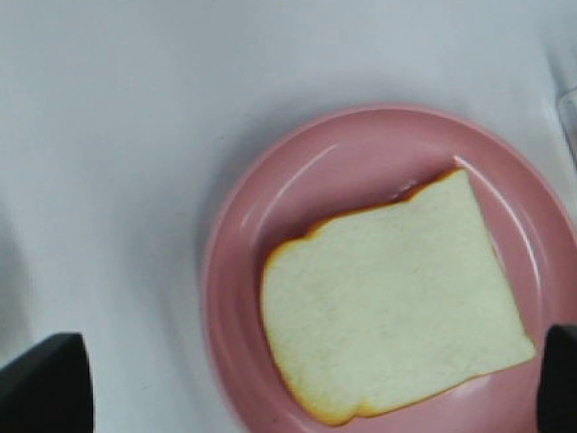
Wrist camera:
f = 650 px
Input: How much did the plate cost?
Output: Can't tell from the photo.
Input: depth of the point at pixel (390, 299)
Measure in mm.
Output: Roughly 326 millimeters
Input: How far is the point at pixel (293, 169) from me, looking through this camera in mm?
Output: Roughly 338 millimeters
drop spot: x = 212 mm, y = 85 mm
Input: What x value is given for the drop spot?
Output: 212 mm
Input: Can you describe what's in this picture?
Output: A slice of white bread with a brown crust sits on a round pink plate on a pale surface, with dark gripper tips at the lower corners.
